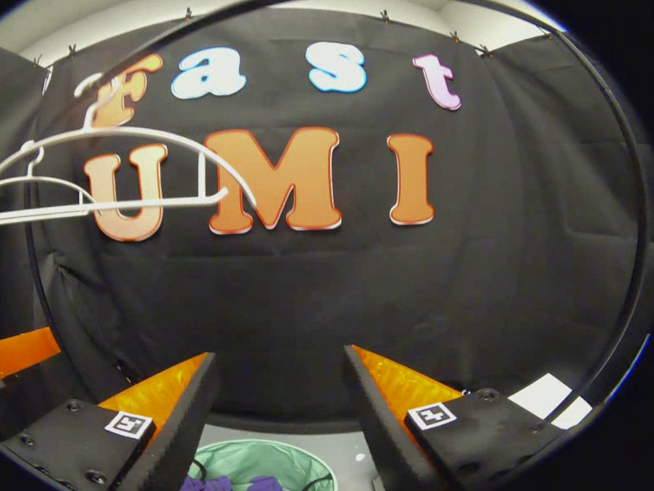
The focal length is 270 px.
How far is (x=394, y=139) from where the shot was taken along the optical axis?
0.742 m

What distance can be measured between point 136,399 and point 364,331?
83.1 cm

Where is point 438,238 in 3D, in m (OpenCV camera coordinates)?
(0.376, -0.026, 0.831)

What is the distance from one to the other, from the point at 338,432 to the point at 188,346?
0.774 m

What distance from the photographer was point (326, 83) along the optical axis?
67.2cm

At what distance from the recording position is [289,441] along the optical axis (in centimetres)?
80.6

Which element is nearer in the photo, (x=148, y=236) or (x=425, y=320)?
(x=148, y=236)

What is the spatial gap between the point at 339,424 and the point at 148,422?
1.159m

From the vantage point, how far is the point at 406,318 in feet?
2.821

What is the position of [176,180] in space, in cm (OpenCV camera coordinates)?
(-40.9, -20.9, 62.7)

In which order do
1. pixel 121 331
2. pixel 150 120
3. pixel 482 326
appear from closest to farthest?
pixel 150 120 → pixel 121 331 → pixel 482 326

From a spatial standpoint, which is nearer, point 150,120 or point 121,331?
point 150,120

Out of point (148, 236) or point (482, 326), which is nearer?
point (148, 236)

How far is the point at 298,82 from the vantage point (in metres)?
0.654

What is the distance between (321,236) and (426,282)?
1.348ft

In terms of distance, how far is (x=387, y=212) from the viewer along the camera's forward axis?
77.6cm

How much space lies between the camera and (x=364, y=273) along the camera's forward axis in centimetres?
79.4

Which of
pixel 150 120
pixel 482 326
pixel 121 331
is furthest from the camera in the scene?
pixel 482 326

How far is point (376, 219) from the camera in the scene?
0.773m

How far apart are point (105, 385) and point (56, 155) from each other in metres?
1.051

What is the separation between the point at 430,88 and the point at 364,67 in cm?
25.9

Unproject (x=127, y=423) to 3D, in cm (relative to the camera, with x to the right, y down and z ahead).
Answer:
(-6.0, 6.8, 4.8)

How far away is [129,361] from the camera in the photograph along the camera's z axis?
2.478 ft
